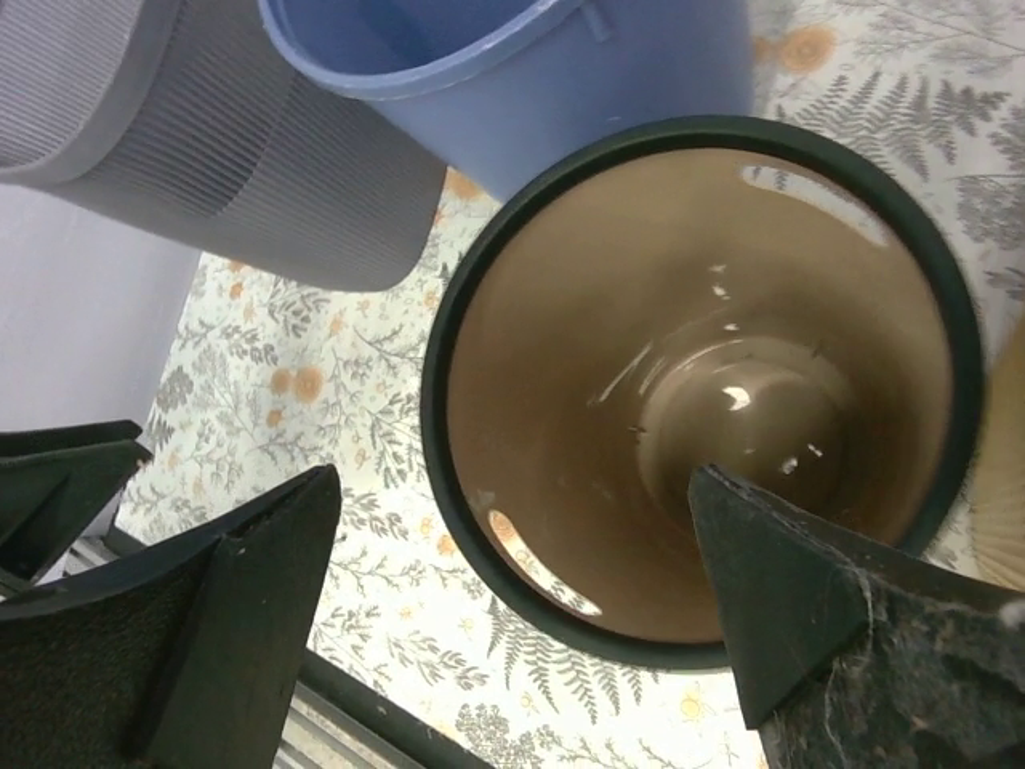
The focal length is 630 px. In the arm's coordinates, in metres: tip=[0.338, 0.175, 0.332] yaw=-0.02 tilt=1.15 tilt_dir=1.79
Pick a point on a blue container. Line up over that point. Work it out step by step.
Blue container: at (503, 87)
Where the gripper would land: (736, 509)
Offset right in the image ≈ -0.048 m
Offset up in the image ≈ 0.175 m
Image right, in the arm's axes = (cos(yaw), sin(yaw)) = (cos(-0.02), sin(-0.02)) = (1.000, -0.020)
Image up, in the arm's axes = (-sin(yaw), cos(yaw)) = (0.020, 1.000)
Move = offset right * image right + offset up * image up = -0.048 * (1.000, -0.020) + 0.175 * (0.020, 1.000) = (-0.044, 0.176) m
New position = tip + move = (0.338, 0.175) + (-0.044, 0.176) = (0.294, 0.351) m
Length of the move = sqrt((-0.044)^2 + 0.176^2) = 0.181 m
Already lined up (within 0.02 m)? 0.181 >= 0.02, so no
